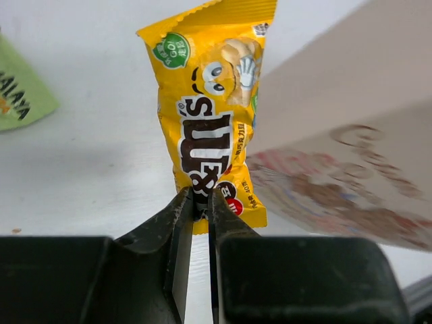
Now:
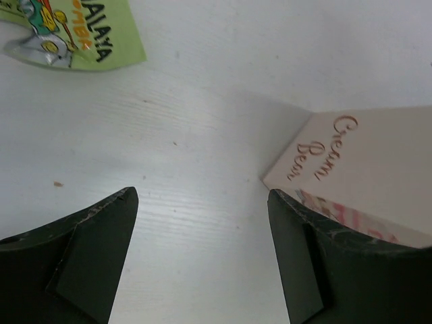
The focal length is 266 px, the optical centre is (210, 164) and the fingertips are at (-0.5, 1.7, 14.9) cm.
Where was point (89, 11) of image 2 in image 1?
[2, 85]
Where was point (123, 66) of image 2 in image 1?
[42, 117]
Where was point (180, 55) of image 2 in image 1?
[92, 95]
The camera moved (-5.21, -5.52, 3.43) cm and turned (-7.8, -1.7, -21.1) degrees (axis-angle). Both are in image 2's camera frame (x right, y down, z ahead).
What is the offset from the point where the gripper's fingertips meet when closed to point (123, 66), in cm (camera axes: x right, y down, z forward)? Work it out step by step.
Match in image 1: (42, 117)
Lens distortion: small
Corrected for the turn = (42, 117) rotated by (7.8, 1.7, 21.1) degrees = (80, 22)
Shift in y = 22 - 66 = -44 px
Pixels from centre = 22 - 164 = -142 px
Depth = (focal length * move down - pixels from centre * move ahead) / shift = (266 * (-5.52) - (-142) * 3.43) / (-44) = (-1468.32 - (-487.06)) / (-44) = -981.26 / (-44) = 22.3 cm
Right of the camera = (x - centre x) * depth / focal length = (123 - 210) * 22.3 / 266 = -7.3 cm
Down from the camera = (y - centre y) * depth / focal length = (66 - 164) * 22.3 / 266 = -8.2 cm
From the fingertips = (right, down, depth) - fingertips = (-7.3, -8.2, 22.3) - (-0.5, 1.7, 14.9) = (-6.8, -9.9, 7.4) cm
Between the fingers? no
